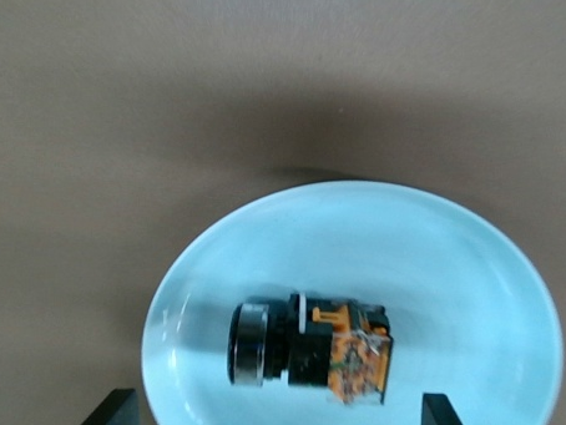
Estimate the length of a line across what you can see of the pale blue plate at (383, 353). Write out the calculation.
True size ≈ 18.2 cm
Edges: (142, 353), (561, 353)
Size in pixels = 561 - 142 = 419 px
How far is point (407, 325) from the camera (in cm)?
22.1
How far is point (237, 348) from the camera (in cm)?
19.7
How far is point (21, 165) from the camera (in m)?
0.201
